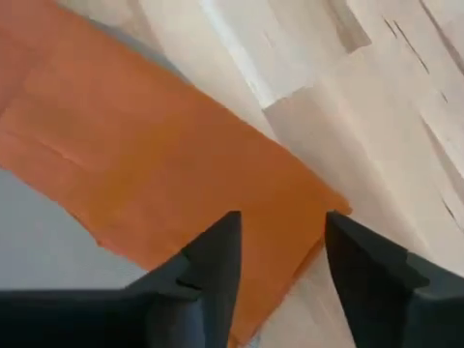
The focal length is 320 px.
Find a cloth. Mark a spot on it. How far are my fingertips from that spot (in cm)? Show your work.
Where the fingertips would meet: pixel (288, 225), depth ≈ 10.9 cm
Cloth: pixel (79, 116), depth ≈ 21.4 cm
Forward = object depth - fingertip depth = 21.4 - 10.9 = 10.5 cm
Right of the fingertips ≈ -13.2 cm
Down from the fingertips ≈ -5.6 cm
Straight-line distance = √(forward² + right² + down²) = √(10.5² + (-13.2)² + (-5.6)²) = 17.8 cm
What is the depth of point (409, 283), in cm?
6.1
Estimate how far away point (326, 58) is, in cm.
21.4
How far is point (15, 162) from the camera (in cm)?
21.6
